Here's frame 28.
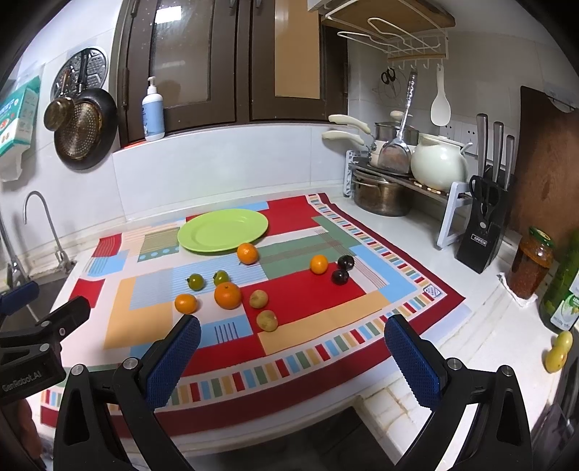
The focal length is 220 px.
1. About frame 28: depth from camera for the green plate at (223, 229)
20.5in.
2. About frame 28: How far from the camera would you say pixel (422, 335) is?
10.1in.
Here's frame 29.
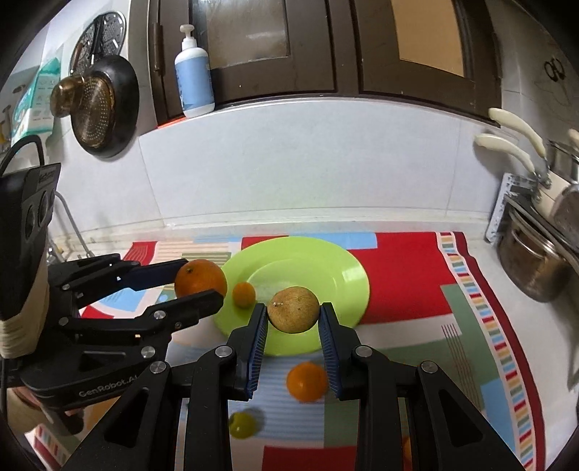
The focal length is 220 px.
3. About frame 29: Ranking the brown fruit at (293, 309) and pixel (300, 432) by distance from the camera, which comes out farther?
Pixel (300, 432).
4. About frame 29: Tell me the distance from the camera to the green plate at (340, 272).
12.4in.
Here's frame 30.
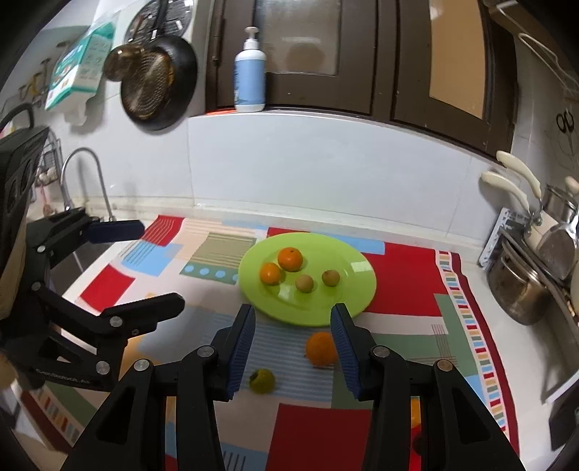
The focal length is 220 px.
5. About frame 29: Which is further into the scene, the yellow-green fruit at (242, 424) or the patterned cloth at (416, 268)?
The patterned cloth.
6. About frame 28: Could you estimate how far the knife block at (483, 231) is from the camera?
13.4in.
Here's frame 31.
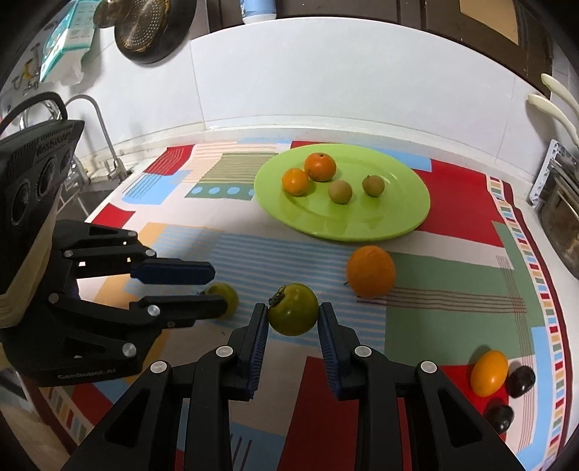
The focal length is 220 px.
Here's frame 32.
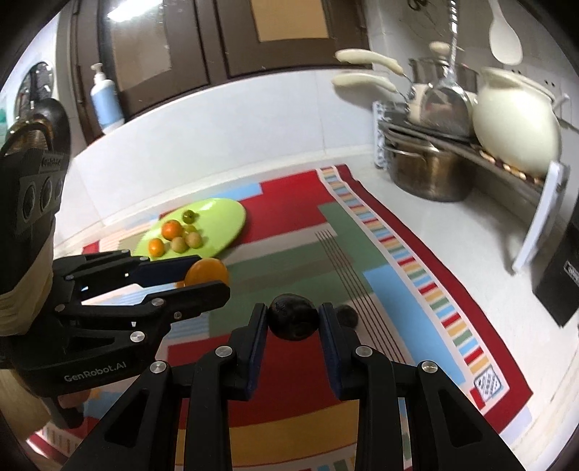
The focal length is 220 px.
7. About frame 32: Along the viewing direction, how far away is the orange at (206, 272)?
5.6in.
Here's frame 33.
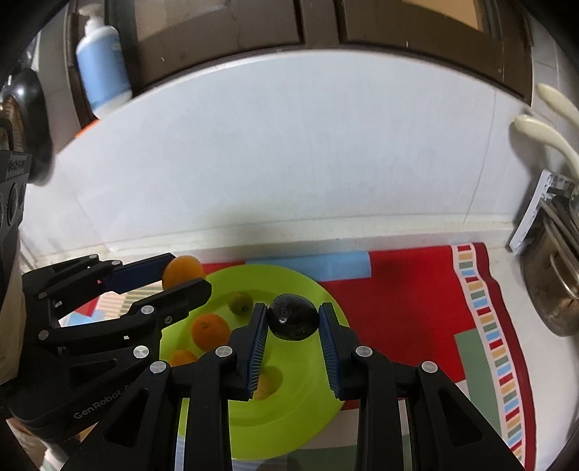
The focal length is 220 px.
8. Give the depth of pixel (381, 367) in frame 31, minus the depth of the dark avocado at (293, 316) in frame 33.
-1.7in.
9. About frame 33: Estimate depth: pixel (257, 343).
3.4in.
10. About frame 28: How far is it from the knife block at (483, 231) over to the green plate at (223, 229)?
23.5in.
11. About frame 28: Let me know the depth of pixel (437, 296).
12.7in.
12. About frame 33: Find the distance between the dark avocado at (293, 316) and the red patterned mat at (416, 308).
7.0in.
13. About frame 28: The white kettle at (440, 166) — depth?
15.3in.
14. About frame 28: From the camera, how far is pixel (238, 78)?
19.5in.
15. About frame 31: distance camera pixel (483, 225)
8.6in.
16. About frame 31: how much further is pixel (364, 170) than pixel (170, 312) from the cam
7.4in.
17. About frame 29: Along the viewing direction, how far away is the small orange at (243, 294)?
10.8in.
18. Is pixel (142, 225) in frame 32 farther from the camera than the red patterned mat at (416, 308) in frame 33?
Yes.
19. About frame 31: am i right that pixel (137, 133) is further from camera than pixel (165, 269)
Yes.
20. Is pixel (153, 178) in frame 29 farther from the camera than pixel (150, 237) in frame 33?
Yes.
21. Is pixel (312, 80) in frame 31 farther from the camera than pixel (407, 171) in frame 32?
No.
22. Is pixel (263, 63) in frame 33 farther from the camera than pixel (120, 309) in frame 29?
No.
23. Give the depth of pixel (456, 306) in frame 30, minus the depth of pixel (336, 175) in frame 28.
-16.1in.
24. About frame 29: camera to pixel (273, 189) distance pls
14.4in.
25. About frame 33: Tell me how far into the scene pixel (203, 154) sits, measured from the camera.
7.8in.
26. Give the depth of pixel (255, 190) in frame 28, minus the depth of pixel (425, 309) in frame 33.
16.5in.
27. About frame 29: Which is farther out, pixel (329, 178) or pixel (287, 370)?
Pixel (329, 178).
